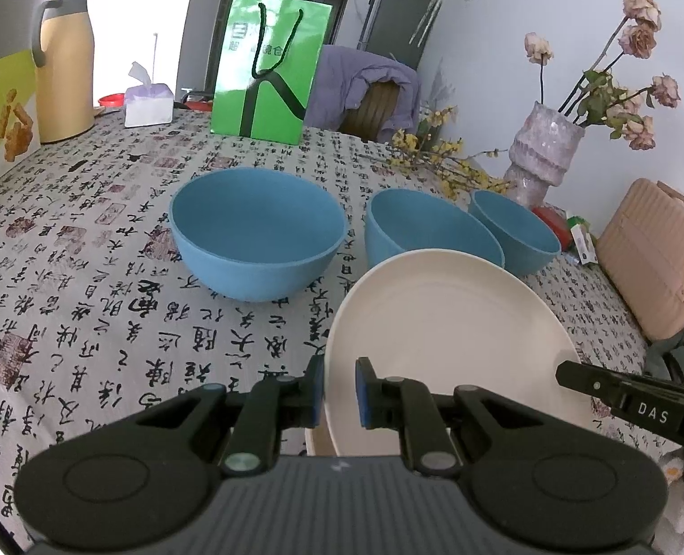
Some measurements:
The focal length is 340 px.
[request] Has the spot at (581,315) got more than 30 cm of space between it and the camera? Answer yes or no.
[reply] yes
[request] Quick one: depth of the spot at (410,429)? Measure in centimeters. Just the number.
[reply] 7.1
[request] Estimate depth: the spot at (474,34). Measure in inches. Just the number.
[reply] 65.6
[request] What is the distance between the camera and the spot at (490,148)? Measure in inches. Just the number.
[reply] 58.1
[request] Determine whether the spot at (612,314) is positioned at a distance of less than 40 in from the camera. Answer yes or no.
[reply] yes
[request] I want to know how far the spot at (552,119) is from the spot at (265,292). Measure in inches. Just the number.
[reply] 26.1
